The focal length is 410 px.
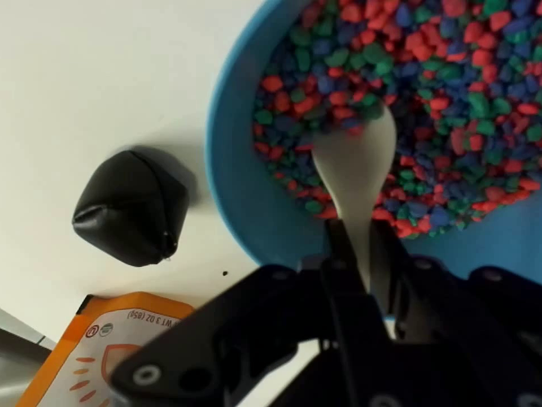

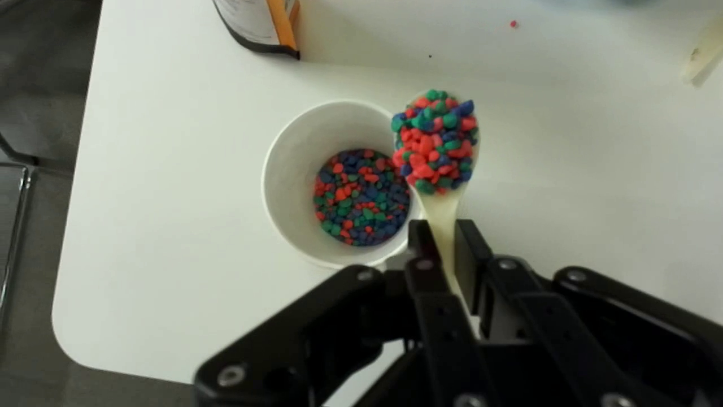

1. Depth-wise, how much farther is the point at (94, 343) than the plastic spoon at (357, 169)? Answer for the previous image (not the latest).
14.0 centimeters
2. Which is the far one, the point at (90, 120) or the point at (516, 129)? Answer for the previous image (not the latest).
The point at (90, 120)
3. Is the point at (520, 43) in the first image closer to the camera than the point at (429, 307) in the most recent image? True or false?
False
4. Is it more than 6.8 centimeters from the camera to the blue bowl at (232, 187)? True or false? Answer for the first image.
True
